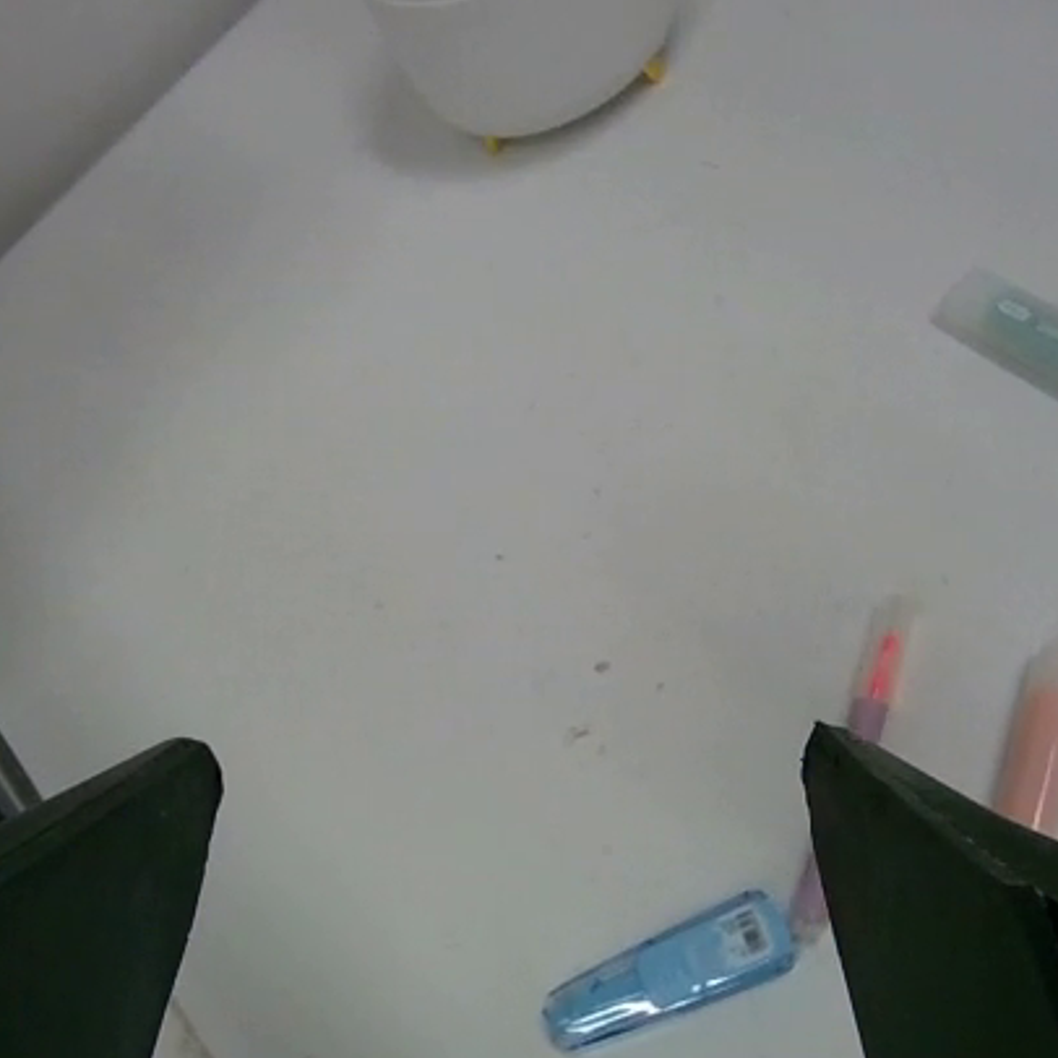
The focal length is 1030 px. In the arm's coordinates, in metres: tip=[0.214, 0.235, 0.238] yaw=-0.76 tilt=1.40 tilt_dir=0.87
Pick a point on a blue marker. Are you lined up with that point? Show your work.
Blue marker: pixel (671, 968)
Where the gripper would land if it went straight down: (747, 988)
Error right in the image ≈ -0.023 m
Error up in the image ≈ 0.007 m
Image right, in the arm's axes = (cos(yaw), sin(yaw)) = (cos(-0.76), sin(-0.76)) = (0.725, -0.689)
Image up, in the arm's axes = (-sin(yaw), cos(yaw)) = (0.689, 0.725)
Move = error right · image right + error up · image up = -0.023 · (0.725, -0.689) + 0.007 · (0.689, 0.725) = (-0.012, 0.021) m
New position = tip + move = (0.214, 0.235) + (-0.012, 0.021) = (0.202, 0.256) m
Length of the move = √((-0.012)² + 0.021²) = 0.024 m
Lined up (within 0.02 m)? 0.024 ≥ 0.02, so no
